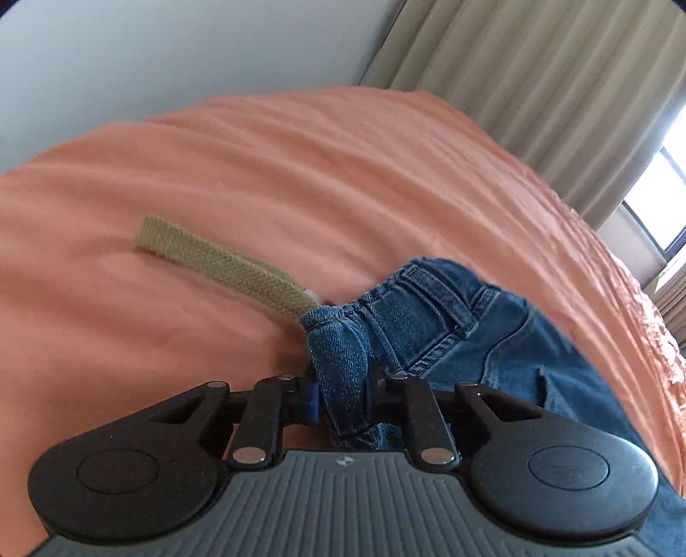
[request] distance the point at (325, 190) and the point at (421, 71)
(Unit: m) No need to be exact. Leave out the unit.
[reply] 1.46
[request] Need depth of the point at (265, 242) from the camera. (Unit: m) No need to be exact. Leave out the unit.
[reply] 0.18
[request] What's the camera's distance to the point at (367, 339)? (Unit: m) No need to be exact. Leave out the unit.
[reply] 0.15
